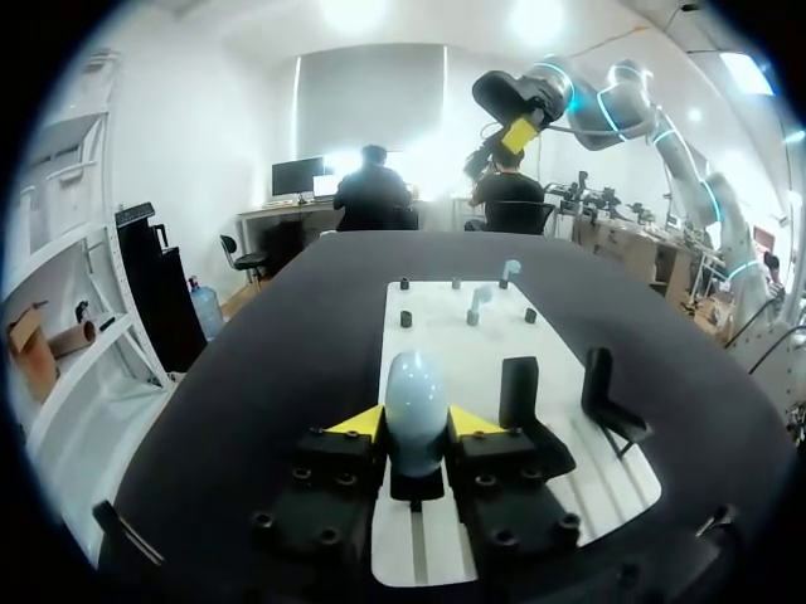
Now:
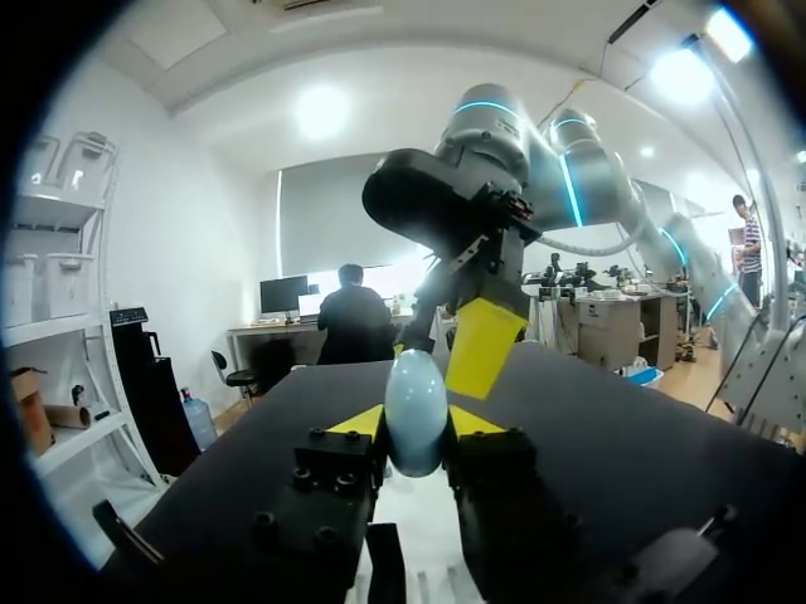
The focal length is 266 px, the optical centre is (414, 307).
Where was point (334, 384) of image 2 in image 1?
[373, 246]
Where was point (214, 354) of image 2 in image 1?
[224, 238]
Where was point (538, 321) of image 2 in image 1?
[555, 232]
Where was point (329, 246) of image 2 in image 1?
[349, 128]
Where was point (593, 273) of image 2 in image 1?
[618, 202]
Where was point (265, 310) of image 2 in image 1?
[276, 192]
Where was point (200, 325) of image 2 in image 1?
[209, 212]
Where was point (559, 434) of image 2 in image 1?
[615, 316]
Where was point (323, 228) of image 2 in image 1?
[343, 111]
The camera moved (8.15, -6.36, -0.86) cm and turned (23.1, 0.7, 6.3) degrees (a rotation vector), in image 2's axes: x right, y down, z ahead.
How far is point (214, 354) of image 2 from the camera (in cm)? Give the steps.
In image 1: (224, 238)
Lens distortion: too large to triangulate
Estimated depth ~ 141.4 cm
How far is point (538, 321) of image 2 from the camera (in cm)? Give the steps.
In image 1: (555, 232)
Lens distortion: too large to triangulate
Estimated depth ~ 249.5 cm
